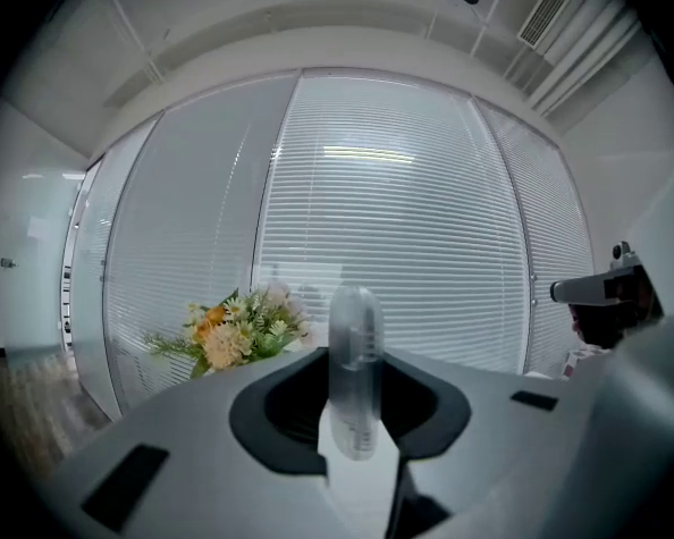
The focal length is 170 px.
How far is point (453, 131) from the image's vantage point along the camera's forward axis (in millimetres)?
554

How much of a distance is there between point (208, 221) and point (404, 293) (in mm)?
704

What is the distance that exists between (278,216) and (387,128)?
56.1 centimetres

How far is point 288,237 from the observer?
0.514 m

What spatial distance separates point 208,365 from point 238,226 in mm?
460

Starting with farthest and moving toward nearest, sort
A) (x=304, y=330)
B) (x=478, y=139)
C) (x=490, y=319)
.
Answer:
(x=478, y=139), (x=490, y=319), (x=304, y=330)

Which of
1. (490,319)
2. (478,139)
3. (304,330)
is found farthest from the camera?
(478,139)

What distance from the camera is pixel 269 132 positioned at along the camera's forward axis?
556 millimetres

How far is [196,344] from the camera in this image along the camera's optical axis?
18.2cm

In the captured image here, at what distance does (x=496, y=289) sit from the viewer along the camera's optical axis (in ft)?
1.555

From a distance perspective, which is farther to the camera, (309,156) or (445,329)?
(309,156)

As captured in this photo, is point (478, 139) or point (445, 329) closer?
point (445, 329)

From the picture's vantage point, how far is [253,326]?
214 millimetres

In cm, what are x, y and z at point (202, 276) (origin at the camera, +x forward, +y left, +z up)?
(49.5, 45.3, -2.5)

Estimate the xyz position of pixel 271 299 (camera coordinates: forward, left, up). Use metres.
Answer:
(0.266, 0.106, -0.048)

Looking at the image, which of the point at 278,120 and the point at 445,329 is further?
the point at 278,120

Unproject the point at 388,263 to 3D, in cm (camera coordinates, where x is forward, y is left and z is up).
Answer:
(50.3, -15.7, 1.7)

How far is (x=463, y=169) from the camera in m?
0.529

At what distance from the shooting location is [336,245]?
0.511 m

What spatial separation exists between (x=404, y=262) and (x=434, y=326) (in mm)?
225

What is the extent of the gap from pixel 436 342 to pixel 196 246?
866mm

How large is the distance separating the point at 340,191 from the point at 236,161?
433 millimetres

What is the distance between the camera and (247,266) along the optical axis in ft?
1.640
